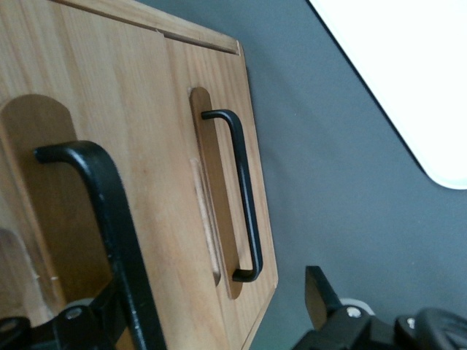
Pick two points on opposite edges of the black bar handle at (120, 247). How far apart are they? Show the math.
Real size ≈ 8.9 cm
Edges: (65, 143), (158, 319)
Size in the image = √((158 - 65)² + (319 - 143)²) = 199 px
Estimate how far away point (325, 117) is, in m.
0.334
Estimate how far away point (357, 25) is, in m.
0.291
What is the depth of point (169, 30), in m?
0.217
